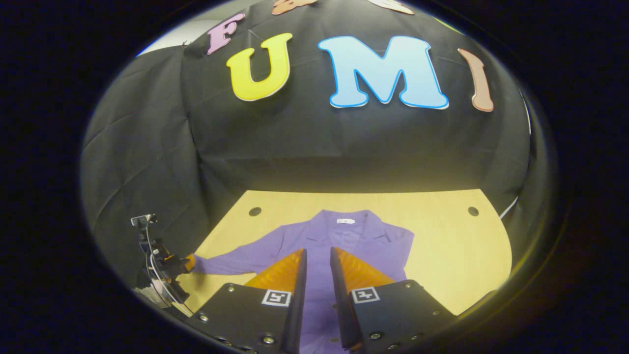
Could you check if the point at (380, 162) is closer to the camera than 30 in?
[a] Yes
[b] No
[a] Yes
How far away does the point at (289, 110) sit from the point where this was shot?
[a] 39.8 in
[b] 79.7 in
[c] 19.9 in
[c] 19.9 in
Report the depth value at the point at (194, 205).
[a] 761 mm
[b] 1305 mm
[a] 761 mm
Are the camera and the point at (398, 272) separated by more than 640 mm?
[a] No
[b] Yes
[a] No
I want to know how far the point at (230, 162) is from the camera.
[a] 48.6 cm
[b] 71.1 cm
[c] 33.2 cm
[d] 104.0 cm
[b] 71.1 cm
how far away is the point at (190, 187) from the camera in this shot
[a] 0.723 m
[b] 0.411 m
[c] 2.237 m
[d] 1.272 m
[a] 0.723 m
